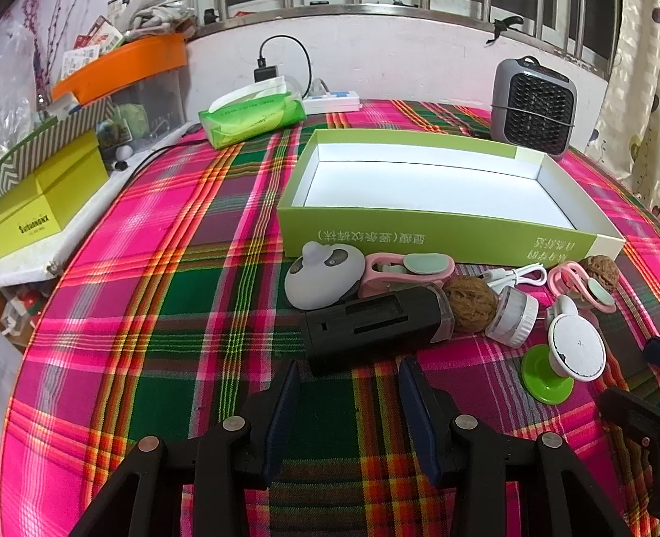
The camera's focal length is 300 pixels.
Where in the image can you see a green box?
(445, 240)
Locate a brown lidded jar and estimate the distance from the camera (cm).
I can't answer that: there isn't a brown lidded jar in the photo.
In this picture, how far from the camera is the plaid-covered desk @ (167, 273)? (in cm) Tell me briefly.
It's 18.2 centimetres away.
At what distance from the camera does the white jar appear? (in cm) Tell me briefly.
Roughly 11.2 centimetres from the viewpoint.
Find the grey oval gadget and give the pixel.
(323, 280)
